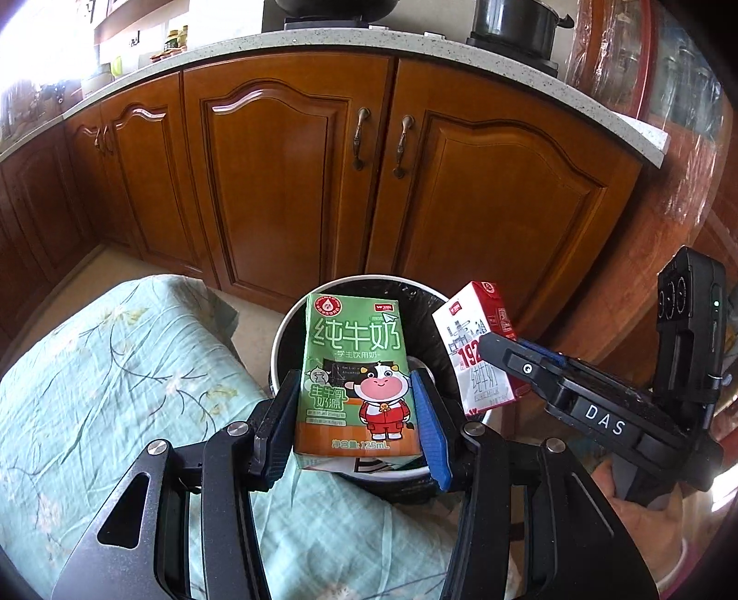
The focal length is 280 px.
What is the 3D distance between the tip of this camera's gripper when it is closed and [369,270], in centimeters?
48.9

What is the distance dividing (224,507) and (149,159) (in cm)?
85.9

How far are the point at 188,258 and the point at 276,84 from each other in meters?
0.628

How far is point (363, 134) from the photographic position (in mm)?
400

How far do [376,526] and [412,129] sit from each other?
49.0 cm

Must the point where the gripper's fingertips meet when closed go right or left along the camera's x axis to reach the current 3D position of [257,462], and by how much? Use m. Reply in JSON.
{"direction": "left", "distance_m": 0.027}

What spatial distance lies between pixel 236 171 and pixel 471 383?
0.584m

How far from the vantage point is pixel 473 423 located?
7.6cm

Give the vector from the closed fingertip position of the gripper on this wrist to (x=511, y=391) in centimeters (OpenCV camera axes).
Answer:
(10.6, 2.5, 3.5)

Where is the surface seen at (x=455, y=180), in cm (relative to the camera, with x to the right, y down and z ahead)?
(16.5, -20.2, 41.7)

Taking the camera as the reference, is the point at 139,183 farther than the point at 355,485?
Yes

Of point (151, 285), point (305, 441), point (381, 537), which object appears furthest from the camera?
point (151, 285)

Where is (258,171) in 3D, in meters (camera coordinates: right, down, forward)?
(-0.196, -0.267, 0.512)

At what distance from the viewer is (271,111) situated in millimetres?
411

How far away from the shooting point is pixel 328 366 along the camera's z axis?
0.374 feet

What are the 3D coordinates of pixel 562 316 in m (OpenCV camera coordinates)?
(0.526, 0.035, 0.582)

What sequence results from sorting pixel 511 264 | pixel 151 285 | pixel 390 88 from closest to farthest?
pixel 151 285 → pixel 390 88 → pixel 511 264

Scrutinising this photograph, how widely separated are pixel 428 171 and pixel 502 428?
2.255 ft

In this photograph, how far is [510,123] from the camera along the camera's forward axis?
0.315m

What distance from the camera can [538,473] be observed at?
0.057m

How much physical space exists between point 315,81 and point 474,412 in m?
0.493

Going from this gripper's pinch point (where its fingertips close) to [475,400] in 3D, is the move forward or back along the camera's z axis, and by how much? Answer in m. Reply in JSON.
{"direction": "forward", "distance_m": 0.063}

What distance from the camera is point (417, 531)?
163mm

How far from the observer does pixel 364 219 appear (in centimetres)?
51.8

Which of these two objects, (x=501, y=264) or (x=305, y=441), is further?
(x=501, y=264)

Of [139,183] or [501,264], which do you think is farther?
[139,183]

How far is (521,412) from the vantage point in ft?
2.122
